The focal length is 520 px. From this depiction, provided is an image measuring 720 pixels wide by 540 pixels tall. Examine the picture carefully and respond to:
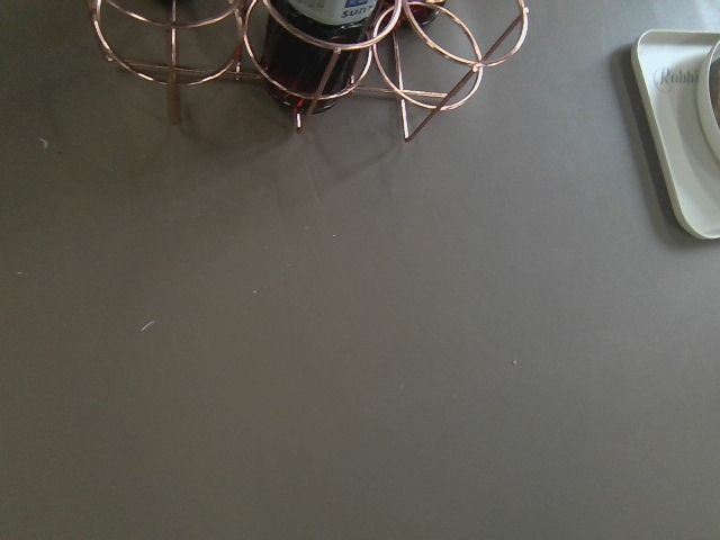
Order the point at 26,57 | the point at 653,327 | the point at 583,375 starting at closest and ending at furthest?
1. the point at 26,57
2. the point at 583,375
3. the point at 653,327

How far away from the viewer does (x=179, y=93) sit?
0.369 m

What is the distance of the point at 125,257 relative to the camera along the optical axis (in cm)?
34.1

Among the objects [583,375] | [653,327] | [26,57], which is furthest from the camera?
[653,327]

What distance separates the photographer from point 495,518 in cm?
39.8

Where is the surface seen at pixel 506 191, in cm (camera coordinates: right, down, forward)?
(12.6, -7.0, 45.2)

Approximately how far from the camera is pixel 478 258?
1.416ft

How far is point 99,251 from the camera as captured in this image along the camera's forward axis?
1.105 feet

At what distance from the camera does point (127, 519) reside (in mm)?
317

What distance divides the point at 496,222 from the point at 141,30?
12.12 inches

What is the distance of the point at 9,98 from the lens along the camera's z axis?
1.094 feet

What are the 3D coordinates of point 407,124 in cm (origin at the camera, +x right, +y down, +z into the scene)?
(3.9, -12.2, 42.9)

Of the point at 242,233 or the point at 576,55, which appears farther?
the point at 576,55

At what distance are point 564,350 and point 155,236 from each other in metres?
0.336

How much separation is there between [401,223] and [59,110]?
25.0 cm

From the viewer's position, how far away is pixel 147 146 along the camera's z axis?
1.173ft

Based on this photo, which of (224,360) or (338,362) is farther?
(338,362)

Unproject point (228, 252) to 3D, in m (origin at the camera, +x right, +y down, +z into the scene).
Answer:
(-0.092, -0.014, 0.364)

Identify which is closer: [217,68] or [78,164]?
[78,164]

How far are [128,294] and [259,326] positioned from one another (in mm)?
87

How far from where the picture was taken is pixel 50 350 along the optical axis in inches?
12.53

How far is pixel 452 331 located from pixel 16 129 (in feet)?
1.091

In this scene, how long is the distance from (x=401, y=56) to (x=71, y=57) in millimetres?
247
